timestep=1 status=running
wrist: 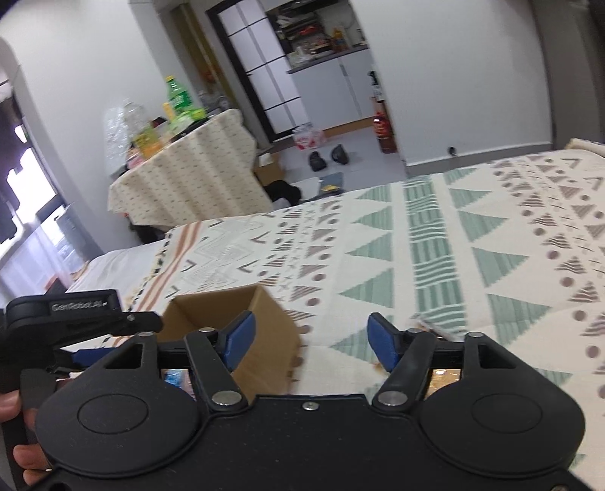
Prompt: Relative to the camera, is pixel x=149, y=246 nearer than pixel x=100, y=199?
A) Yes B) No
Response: A) Yes

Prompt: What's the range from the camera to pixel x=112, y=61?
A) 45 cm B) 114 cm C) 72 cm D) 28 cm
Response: B) 114 cm

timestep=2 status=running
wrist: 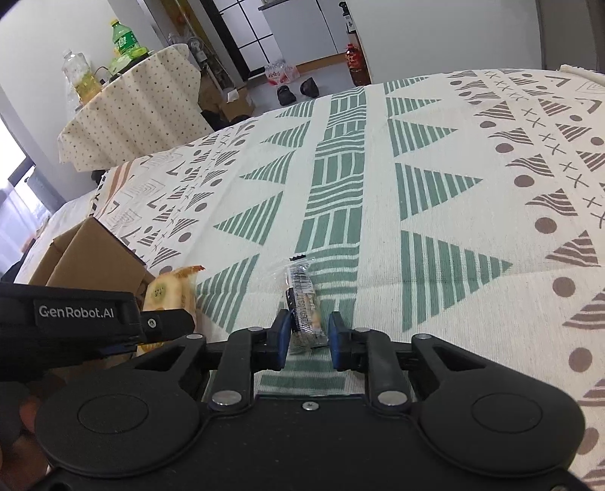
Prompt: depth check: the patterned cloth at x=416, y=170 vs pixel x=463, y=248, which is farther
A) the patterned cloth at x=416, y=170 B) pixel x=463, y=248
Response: A) the patterned cloth at x=416, y=170

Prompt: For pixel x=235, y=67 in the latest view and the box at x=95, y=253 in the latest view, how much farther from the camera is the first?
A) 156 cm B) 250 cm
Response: B) 250 cm

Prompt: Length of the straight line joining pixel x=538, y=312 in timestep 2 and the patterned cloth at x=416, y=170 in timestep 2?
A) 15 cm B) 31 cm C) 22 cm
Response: A) 15 cm

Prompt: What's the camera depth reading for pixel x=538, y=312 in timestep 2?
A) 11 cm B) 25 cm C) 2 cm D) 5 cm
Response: A) 11 cm

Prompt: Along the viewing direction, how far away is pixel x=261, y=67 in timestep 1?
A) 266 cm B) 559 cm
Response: A) 266 cm

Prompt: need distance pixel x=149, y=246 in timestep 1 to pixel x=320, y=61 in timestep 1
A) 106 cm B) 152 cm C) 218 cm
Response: C) 218 cm

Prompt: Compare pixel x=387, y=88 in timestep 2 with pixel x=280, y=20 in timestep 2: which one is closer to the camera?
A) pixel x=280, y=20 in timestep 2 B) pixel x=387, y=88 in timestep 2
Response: B) pixel x=387, y=88 in timestep 2

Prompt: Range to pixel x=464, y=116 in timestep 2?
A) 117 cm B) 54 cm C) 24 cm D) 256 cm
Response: C) 24 cm

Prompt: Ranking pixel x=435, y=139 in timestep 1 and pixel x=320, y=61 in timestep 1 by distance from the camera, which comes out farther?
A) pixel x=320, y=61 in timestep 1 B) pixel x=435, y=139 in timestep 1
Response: A) pixel x=320, y=61 in timestep 1

